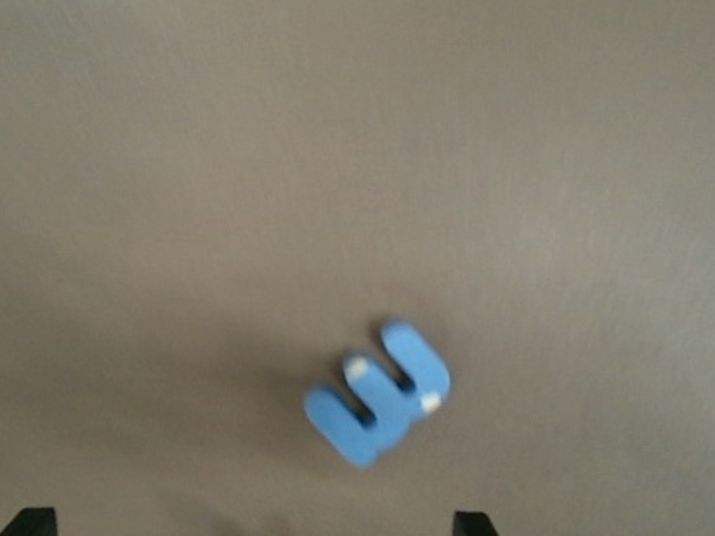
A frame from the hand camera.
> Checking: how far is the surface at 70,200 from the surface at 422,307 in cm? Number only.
9.7
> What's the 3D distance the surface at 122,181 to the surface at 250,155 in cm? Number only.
3.4
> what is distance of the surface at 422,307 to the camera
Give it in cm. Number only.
18.4
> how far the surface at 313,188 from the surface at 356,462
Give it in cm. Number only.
7.4
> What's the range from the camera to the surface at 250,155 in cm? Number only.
17.2
